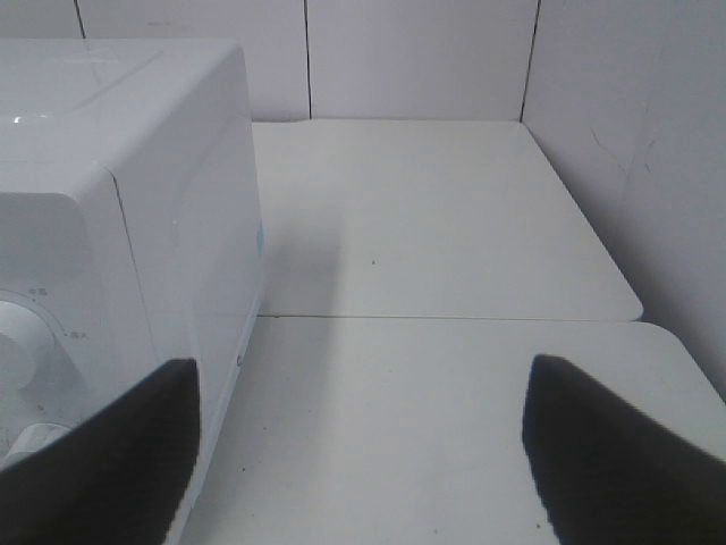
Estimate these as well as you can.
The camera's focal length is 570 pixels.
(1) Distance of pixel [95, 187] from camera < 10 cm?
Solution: no
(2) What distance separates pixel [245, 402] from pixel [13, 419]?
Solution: 0.207 m
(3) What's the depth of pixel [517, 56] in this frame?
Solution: 0.993 m
